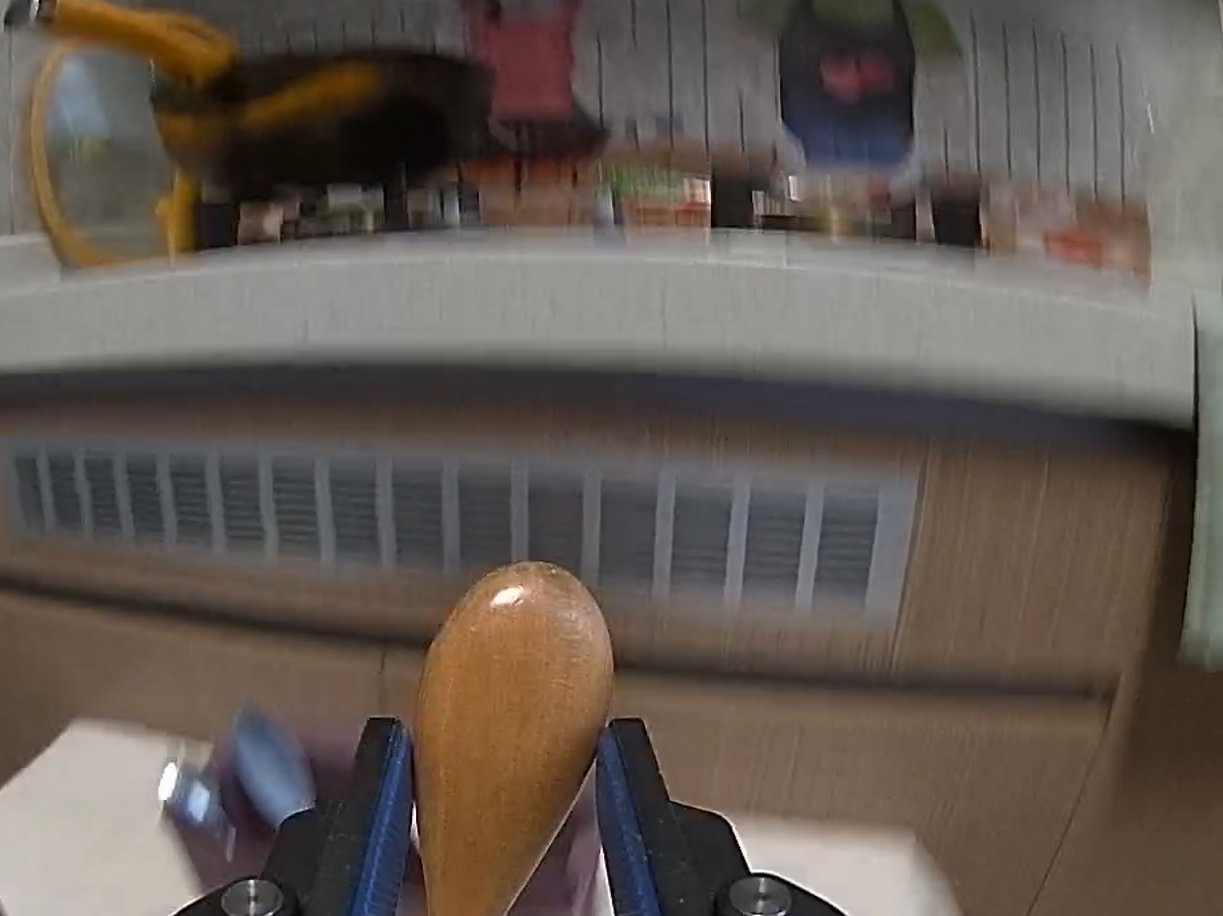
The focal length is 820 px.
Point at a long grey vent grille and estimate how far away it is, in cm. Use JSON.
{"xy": [742, 538], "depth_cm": 39.9}
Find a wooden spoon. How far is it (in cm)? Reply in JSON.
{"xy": [519, 664], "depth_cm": 12.2}
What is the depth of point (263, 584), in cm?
48.3
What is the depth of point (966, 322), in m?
0.313
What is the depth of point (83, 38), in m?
0.394
